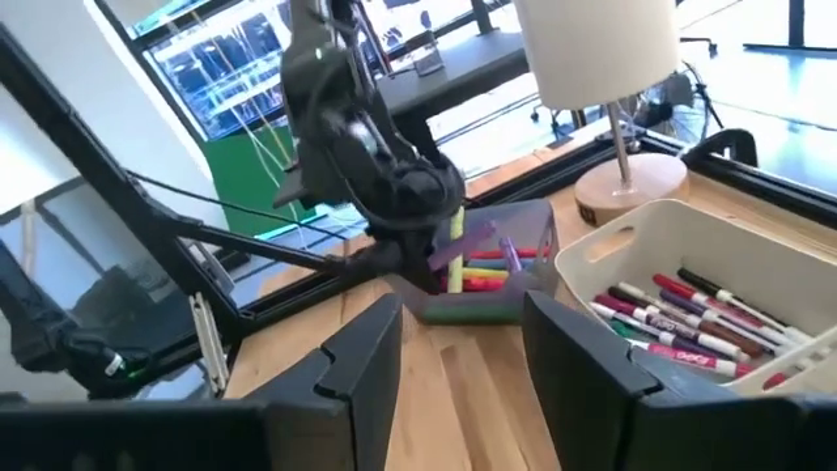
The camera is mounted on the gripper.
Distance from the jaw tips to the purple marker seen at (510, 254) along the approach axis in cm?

38.2 centimeters

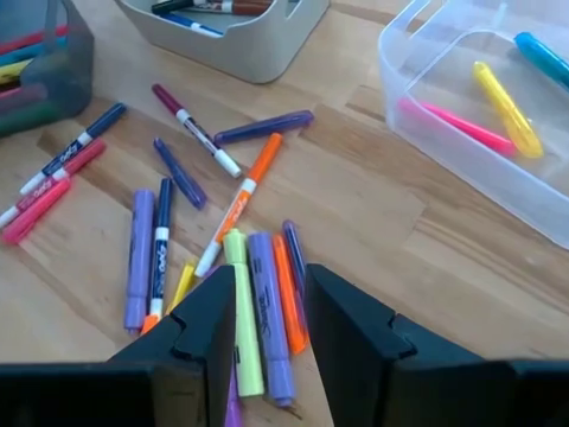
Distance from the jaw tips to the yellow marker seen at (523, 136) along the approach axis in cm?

17.9 centimeters

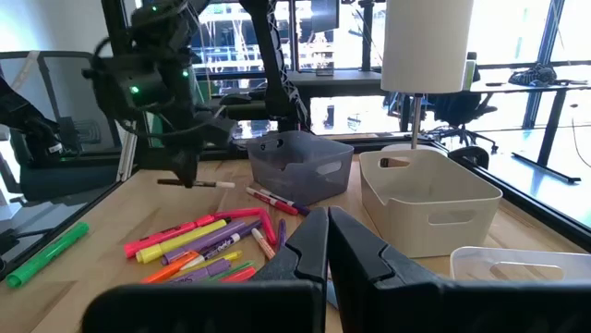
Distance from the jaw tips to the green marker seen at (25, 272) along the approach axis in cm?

18.7 centimeters

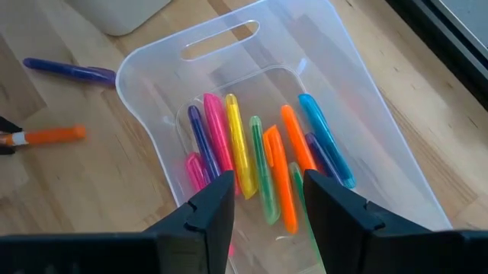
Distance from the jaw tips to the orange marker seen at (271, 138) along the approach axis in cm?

9.1 centimeters

